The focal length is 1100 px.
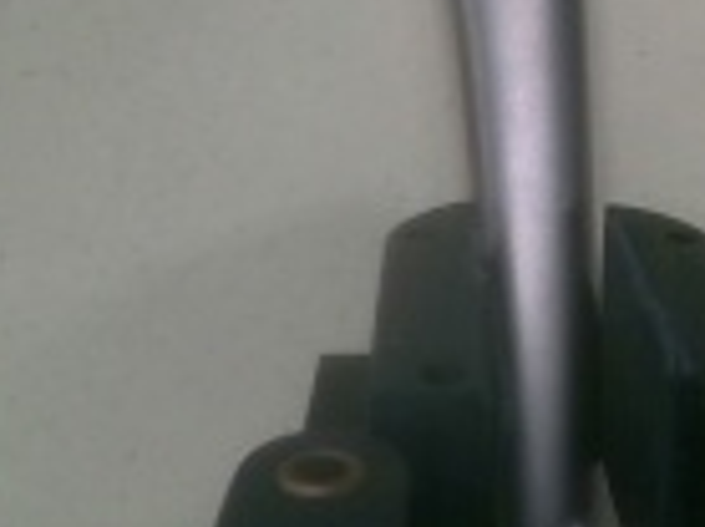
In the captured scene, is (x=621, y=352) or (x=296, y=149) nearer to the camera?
(x=621, y=352)

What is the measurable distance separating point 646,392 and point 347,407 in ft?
0.073

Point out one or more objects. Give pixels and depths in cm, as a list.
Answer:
- smooth steel handle [504,7]: 10.1 cm

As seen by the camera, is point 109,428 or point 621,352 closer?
point 621,352

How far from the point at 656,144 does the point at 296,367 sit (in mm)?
45

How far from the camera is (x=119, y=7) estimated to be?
0.387 ft

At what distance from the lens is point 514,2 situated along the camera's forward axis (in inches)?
3.94

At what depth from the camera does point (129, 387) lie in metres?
0.112

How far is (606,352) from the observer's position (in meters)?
0.090

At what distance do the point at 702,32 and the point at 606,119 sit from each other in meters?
0.017

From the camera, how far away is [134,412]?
111 millimetres

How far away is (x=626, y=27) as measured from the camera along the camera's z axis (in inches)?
4.64

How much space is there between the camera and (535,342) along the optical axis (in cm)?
9.2

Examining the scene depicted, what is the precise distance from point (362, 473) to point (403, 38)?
0.196 ft

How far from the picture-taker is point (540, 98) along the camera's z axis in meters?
0.097

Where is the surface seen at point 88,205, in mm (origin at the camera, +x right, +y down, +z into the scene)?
(-27, -6, 115)

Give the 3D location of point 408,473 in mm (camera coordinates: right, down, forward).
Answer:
(4, 14, 74)
